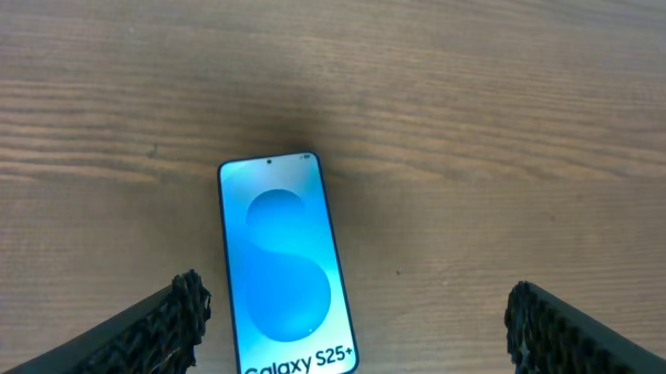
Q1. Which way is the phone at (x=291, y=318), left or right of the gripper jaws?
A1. Left.

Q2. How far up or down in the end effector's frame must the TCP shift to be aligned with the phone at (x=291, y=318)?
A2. Down 0.113 metres.

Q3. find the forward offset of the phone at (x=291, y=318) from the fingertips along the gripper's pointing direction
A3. 0.097 metres.

